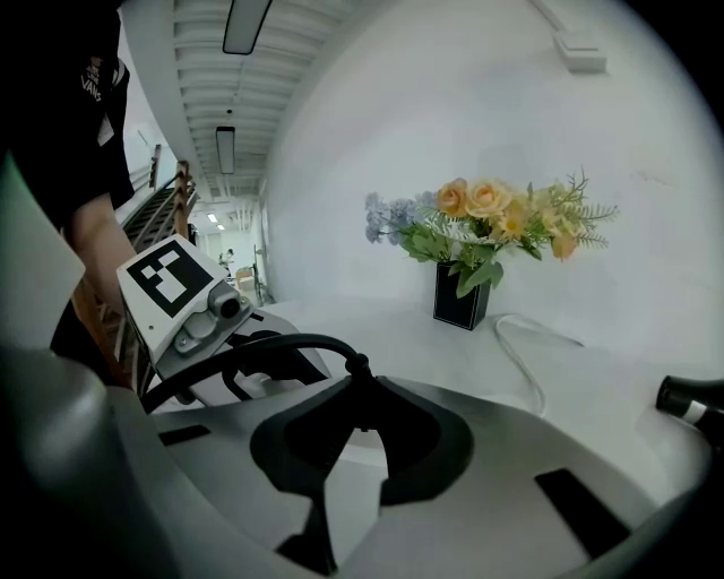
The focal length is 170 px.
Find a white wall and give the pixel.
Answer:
[453,102]

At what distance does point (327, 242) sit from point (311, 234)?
238 millimetres

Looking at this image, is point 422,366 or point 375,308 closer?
point 422,366

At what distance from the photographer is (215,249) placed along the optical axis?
310.3 centimetres

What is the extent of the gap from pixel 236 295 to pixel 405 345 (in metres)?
0.248

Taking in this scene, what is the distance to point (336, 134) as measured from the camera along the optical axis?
0.652 meters

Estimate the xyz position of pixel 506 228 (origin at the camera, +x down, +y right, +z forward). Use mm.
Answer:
(-67, 155, 147)

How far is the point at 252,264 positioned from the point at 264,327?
13.624 ft

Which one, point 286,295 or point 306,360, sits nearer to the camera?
point 306,360

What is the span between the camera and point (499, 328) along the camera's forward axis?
0.916 feet

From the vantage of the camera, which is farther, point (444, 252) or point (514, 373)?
point (444, 252)

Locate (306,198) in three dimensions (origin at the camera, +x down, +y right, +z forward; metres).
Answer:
(-0.626, -0.390, 1.048)

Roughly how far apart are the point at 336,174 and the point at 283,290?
1.808 m

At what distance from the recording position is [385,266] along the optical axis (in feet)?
1.917

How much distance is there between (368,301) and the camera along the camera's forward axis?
50.9cm

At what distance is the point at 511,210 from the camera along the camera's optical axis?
0.135 metres

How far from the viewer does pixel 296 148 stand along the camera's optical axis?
108.0 centimetres

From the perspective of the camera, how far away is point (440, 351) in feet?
0.816
